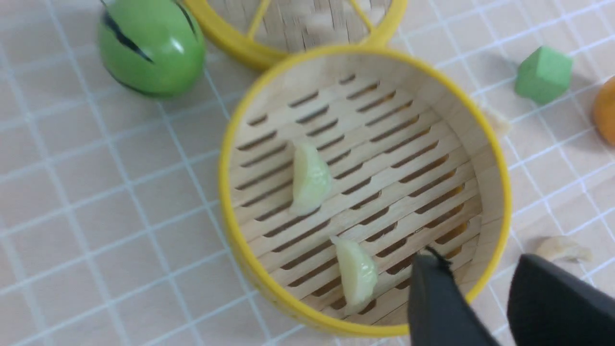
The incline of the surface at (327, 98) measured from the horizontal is 4 deg.
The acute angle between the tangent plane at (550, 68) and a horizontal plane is 2 deg.
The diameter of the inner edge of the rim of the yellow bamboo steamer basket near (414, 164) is 8.0 inches.
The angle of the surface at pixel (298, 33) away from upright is 81 deg.
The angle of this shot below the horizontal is 72 deg.
